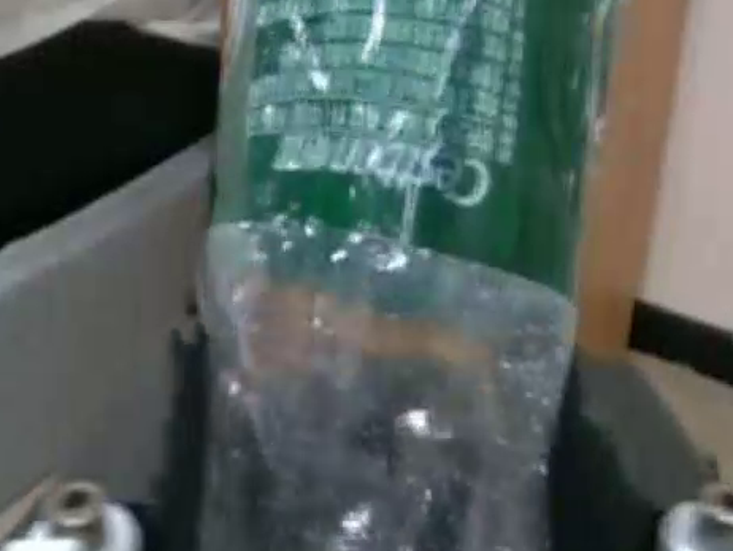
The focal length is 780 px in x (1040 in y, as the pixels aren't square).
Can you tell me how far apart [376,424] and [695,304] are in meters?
0.948

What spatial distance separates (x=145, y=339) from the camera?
2.842ft

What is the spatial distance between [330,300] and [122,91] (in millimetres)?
777

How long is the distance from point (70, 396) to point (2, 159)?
196 mm

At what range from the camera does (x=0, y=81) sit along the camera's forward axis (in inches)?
27.35

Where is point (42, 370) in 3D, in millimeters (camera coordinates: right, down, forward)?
(-322, 70, 734)

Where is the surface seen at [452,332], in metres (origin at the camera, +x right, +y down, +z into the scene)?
(0.011, 0.006, 0.101)

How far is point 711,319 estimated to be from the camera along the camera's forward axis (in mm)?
958

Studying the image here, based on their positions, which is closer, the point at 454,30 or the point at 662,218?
the point at 454,30

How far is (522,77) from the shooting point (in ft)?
0.342

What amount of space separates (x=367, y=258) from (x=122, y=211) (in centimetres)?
75.6

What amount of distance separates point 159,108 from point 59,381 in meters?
0.258

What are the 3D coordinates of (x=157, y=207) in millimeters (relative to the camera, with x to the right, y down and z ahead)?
(-230, -56, 838)

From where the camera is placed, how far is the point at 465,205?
10.1 centimetres

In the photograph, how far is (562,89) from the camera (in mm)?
108

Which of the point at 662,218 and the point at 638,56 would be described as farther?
the point at 662,218

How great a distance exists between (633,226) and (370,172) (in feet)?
2.821

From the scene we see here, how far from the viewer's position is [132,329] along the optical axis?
84.8cm

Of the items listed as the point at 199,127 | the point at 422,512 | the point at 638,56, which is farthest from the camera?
the point at 199,127

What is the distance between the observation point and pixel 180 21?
34.09 inches

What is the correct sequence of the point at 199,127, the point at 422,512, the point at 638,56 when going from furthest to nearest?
the point at 199,127 > the point at 638,56 > the point at 422,512

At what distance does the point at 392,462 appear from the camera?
0.100 meters

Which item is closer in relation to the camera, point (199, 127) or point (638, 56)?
point (638, 56)
